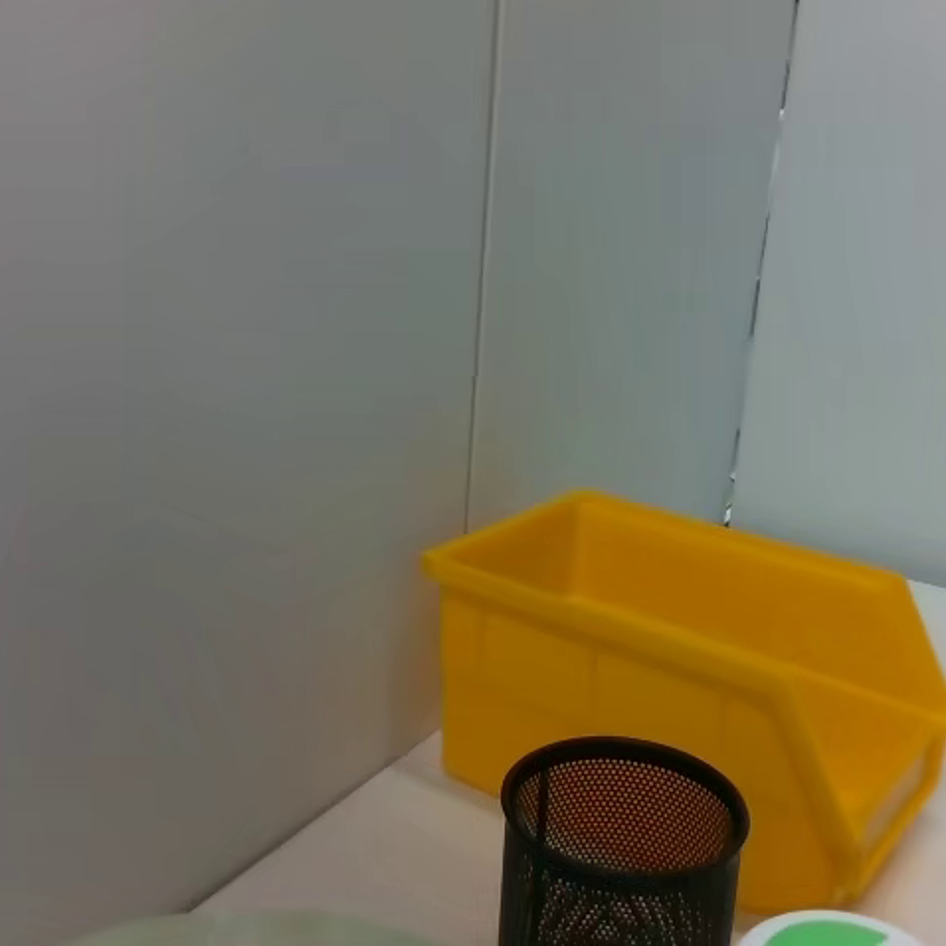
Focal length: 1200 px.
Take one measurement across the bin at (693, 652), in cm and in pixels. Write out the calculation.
Physical size ≈ 24.2 cm
Edges: (440, 642), (938, 779)
Size in pixels = sqrt((938 - 440)^2 + (779 - 642)^2) = 517 px
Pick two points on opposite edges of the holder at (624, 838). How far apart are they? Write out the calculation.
Physical size ≈ 7.7 cm
Edges: (505, 841), (745, 841)
Size in pixels = 745 - 505 = 240 px
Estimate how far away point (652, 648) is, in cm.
50.2
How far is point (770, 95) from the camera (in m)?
0.873
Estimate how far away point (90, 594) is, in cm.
41.5
